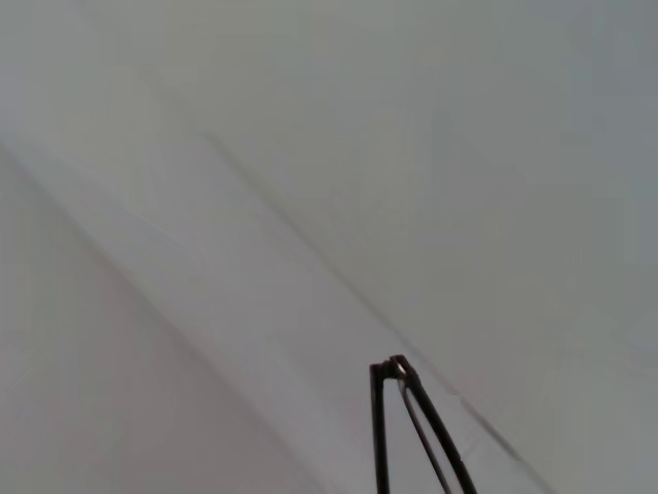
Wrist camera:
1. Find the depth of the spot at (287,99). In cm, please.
roughly 51.0 cm
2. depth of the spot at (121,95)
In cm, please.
roughly 66.0 cm
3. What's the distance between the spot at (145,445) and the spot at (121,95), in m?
roughly 0.478 m
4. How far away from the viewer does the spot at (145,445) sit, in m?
roughly 0.864 m
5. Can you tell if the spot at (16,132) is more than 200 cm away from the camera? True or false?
false
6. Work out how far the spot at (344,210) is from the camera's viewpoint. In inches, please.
roughly 21.3 in
